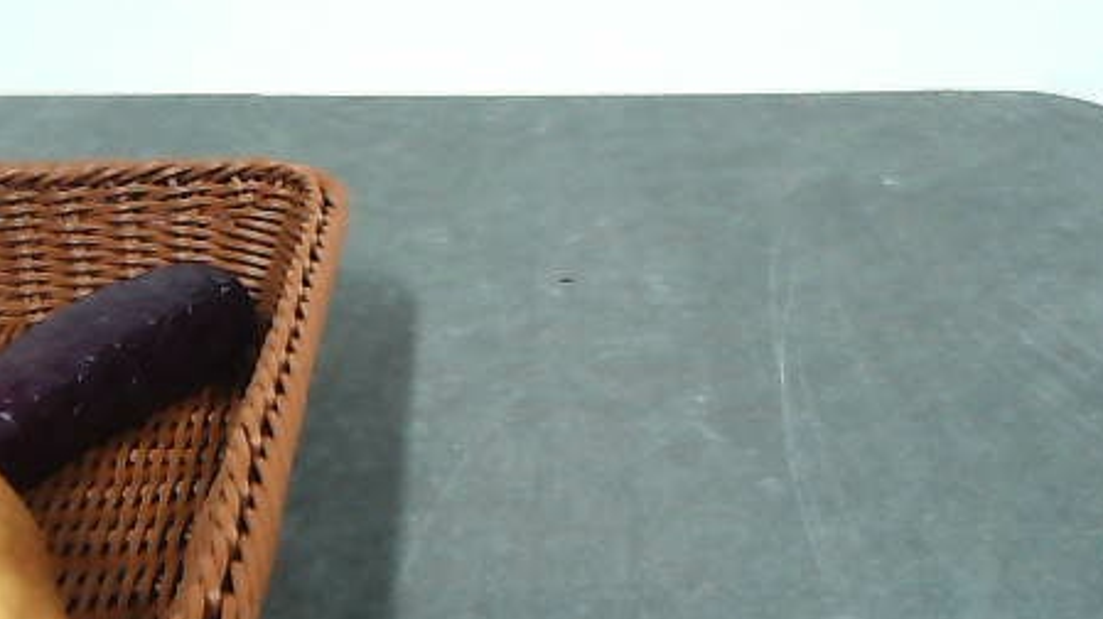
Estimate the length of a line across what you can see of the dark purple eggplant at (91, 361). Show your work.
Physical size ~ 4.1 cm
Edge pixels: (64, 307), (124, 428)
Apparent size = sqrt((124 - 64)**2 + (428 - 307)**2) = 135 px
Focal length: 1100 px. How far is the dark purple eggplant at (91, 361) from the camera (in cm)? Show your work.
Distance = focal length * physical size / apparent size = 1100 * 4.1 / 135 = 33.4 cm
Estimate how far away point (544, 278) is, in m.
0.489
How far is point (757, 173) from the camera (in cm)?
60.4
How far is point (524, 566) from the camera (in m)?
0.330
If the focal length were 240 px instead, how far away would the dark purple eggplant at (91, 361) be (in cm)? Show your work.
Distance = focal length * physical size / apparent size = 240 * 4.1 / 135 = 7.3 cm
